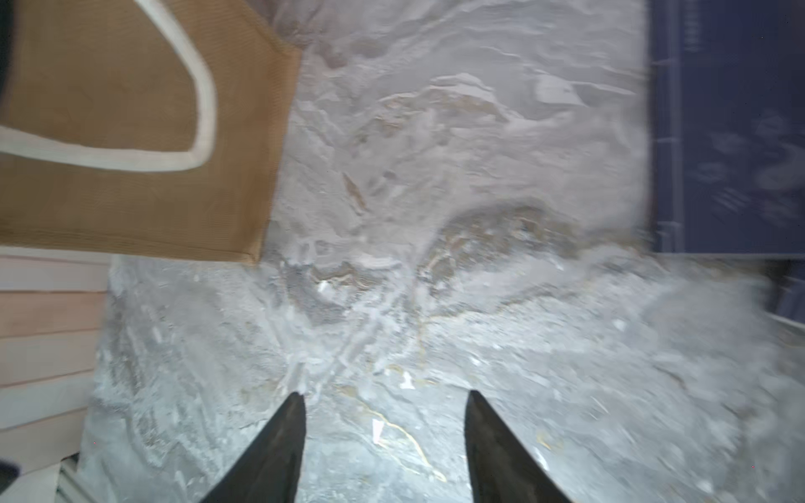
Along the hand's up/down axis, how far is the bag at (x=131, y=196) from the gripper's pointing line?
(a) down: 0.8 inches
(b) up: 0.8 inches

b

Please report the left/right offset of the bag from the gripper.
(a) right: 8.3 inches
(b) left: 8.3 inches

b

